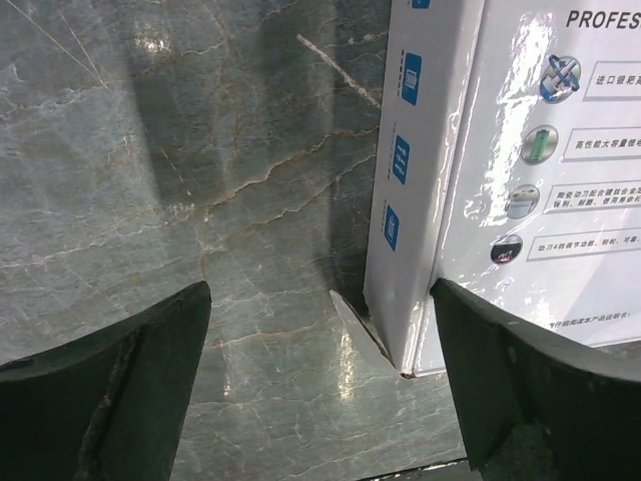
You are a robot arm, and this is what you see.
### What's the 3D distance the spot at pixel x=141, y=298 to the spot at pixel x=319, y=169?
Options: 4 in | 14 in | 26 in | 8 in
4 in

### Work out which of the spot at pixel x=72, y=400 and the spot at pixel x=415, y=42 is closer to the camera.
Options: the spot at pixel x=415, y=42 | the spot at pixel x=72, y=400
the spot at pixel x=72, y=400

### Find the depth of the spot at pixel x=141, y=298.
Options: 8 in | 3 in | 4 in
8 in

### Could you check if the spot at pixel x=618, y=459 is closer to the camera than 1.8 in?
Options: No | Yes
No

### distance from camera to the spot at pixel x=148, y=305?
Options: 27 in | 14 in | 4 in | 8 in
8 in

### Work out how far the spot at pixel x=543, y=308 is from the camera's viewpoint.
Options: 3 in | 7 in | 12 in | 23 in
7 in

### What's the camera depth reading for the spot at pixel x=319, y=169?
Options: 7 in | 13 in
7 in

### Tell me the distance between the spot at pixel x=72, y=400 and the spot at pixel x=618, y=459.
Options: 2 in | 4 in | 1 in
4 in

